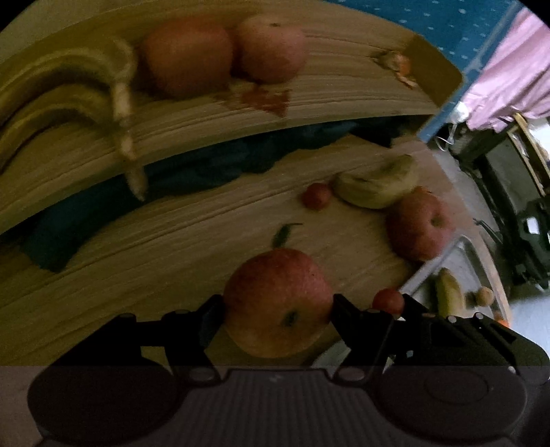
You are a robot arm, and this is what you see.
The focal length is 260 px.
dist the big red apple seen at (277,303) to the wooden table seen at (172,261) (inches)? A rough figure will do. 4in.
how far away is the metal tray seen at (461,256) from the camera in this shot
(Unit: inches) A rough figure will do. 11in.
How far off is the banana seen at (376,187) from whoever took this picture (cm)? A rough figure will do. 23cm.
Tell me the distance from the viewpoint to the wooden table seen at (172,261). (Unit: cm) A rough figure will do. 19cm.
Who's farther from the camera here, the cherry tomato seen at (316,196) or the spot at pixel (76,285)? The cherry tomato seen at (316,196).
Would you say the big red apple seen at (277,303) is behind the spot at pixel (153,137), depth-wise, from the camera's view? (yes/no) No.
